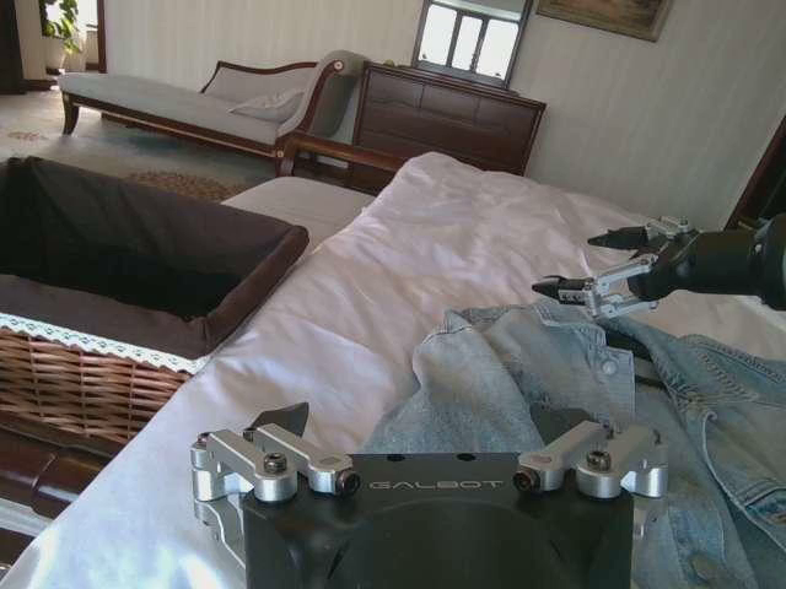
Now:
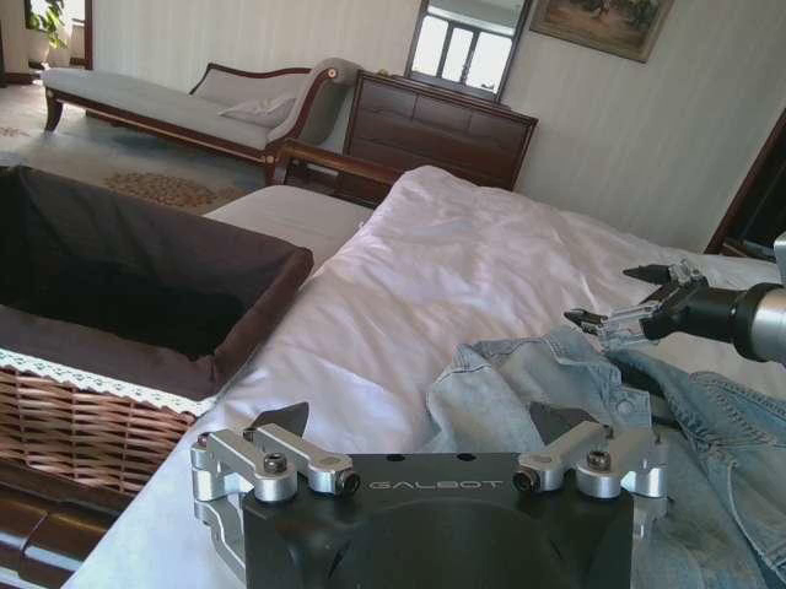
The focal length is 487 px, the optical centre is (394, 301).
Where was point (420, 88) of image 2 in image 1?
[427, 78]
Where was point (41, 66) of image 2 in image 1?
[57, 72]
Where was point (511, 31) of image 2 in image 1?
[518, 16]
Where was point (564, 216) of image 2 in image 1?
[569, 197]
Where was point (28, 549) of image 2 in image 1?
[40, 487]
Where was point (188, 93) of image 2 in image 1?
[199, 92]
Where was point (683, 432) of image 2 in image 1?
[667, 390]
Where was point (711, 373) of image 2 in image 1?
[699, 336]
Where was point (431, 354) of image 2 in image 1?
[419, 320]
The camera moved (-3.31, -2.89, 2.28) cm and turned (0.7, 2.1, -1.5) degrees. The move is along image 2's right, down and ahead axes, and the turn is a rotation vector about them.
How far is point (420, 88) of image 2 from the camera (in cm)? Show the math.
In image 1: (427, 78)
Lens distortion: small
With the camera's turn undone = (427, 78) rotated by (-0.7, -2.1, 1.5) degrees = (415, 86)
Parallax in x = 415 - 420 = -5 px, too small to triangulate
Estimated depth ≈ 283.7 cm
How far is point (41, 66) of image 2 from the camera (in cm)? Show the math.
In image 1: (57, 72)
Lens distortion: small
With the camera's turn undone = (57, 72) rotated by (-0.7, -2.1, 1.5) degrees = (38, 64)
Parallax in x = 38 - 41 = -3 px, too small to triangulate
Estimated depth ≈ 395.8 cm
